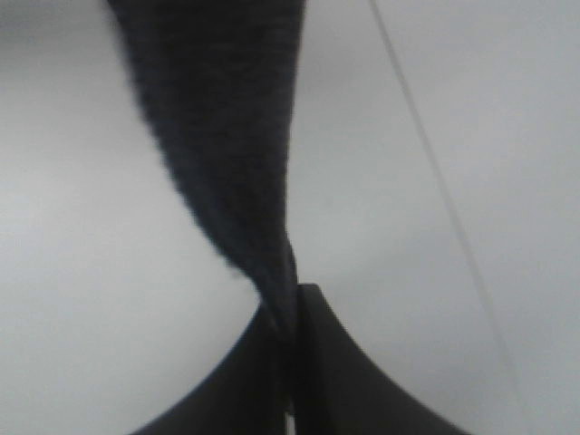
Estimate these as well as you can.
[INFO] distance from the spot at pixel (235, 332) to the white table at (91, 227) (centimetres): 15.1
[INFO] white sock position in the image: No white sock visible.
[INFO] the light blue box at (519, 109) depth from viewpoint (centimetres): No light blue box in this image.
